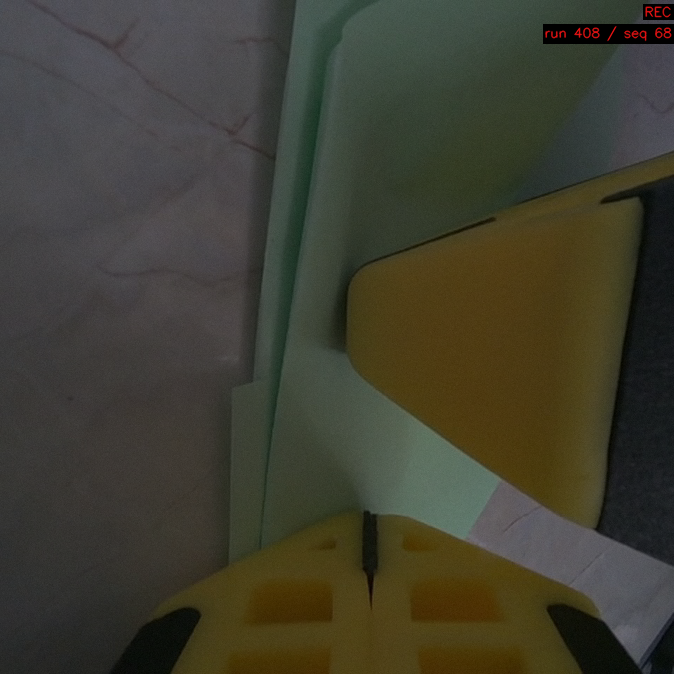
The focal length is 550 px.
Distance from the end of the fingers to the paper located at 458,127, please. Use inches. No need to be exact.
3 inches
